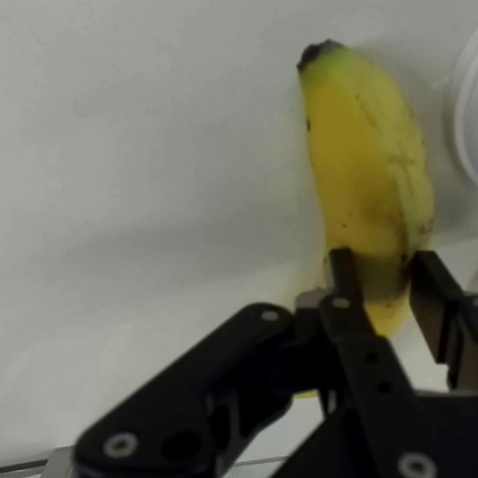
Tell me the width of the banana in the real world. 0.036 meters
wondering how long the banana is 0.099 meters
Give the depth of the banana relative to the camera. 0.144 meters
